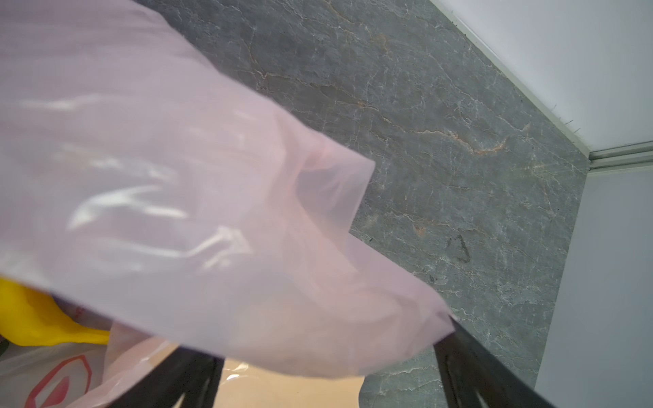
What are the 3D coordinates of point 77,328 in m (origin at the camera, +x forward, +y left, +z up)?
(0.202, 0.223, -0.109)

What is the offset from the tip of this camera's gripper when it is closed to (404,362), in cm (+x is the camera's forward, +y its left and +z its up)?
(20.6, -9.9, -15.3)

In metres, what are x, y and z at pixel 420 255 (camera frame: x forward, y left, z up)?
(0.319, -0.126, -0.076)

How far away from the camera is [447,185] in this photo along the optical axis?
0.34 meters

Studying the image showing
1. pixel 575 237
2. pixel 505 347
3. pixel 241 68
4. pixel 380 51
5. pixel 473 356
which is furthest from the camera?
pixel 575 237

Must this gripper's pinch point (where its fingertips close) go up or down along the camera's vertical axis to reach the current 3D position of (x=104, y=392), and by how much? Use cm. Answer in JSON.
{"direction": "down", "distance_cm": 6.5}

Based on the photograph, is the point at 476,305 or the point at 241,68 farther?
the point at 476,305

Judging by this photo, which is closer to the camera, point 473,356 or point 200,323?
point 473,356

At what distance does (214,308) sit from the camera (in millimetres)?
177

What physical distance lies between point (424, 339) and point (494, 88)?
428 mm

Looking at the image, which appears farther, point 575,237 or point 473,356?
point 575,237

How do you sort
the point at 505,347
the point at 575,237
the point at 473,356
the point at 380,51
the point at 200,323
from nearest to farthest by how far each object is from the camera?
the point at 473,356, the point at 200,323, the point at 380,51, the point at 505,347, the point at 575,237

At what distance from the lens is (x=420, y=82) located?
334mm

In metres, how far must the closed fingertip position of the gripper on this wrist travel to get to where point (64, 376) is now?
0.23

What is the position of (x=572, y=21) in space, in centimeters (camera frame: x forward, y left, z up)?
(32.4, -34.4, 23.4)

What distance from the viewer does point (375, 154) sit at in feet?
1.00

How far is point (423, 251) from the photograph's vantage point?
320 millimetres

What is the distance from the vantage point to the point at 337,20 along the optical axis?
0.984 ft

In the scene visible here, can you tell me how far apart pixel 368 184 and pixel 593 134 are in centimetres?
49.3

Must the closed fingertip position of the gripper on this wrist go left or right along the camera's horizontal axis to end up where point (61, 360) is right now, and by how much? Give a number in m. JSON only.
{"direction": "left", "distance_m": 0.219}

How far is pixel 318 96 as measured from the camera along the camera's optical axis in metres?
0.29

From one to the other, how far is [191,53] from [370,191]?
9.79 inches

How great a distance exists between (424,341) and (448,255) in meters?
0.27

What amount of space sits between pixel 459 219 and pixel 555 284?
0.24 meters

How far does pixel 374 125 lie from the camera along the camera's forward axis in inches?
12.10

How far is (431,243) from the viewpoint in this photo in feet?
1.07

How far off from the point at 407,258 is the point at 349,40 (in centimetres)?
28.5
